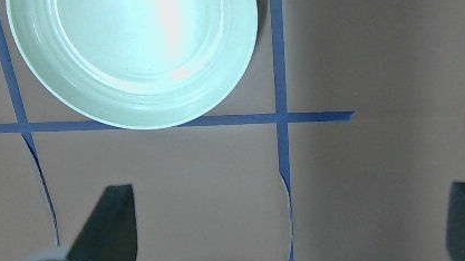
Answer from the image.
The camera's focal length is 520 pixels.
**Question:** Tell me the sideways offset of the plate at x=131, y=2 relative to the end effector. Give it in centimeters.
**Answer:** Left: 11.5 centimeters.

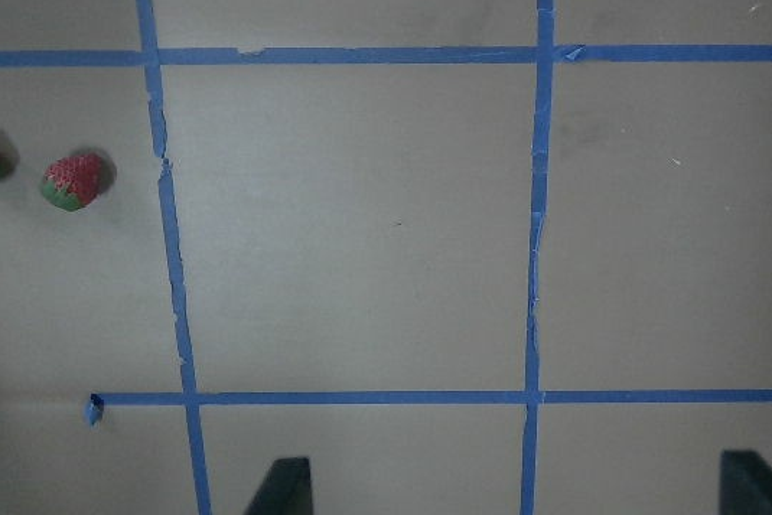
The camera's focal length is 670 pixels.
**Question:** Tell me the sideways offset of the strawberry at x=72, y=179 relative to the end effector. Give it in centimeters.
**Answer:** Left: 25.0 centimeters.

